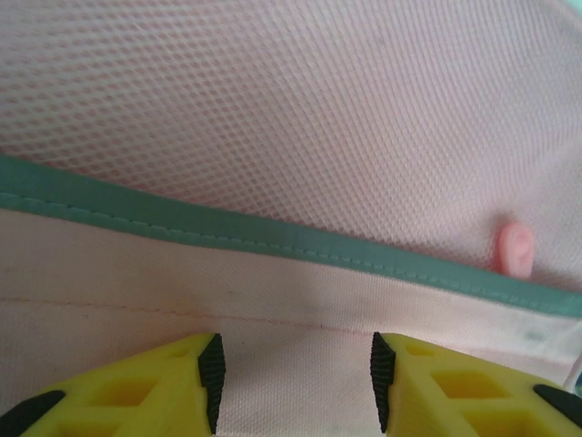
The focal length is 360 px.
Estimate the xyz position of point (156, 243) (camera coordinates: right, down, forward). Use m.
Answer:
(-0.031, 0.006, 0.083)

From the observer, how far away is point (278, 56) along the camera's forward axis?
0.265 feet

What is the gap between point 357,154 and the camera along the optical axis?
0.303ft

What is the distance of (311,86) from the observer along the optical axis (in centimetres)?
8.5

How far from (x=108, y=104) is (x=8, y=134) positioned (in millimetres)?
19

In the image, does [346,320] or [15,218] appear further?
[346,320]

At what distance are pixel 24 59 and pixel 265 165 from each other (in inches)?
1.99

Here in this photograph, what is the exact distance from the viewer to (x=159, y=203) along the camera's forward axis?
80mm

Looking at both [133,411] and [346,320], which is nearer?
[133,411]

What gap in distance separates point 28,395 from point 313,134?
8.8 centimetres

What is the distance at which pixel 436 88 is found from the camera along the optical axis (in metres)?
0.096

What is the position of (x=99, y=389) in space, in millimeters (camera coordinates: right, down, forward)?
(-35, 31, 65)

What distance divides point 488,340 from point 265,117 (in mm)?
111

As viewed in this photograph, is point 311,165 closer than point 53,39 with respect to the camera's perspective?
No

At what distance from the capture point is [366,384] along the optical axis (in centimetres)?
11.5

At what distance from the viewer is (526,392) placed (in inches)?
2.40

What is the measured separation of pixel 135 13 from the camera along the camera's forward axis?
0.070 meters

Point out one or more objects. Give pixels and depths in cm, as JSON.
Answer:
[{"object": "bag", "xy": [291, 109], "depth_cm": 8.4}]
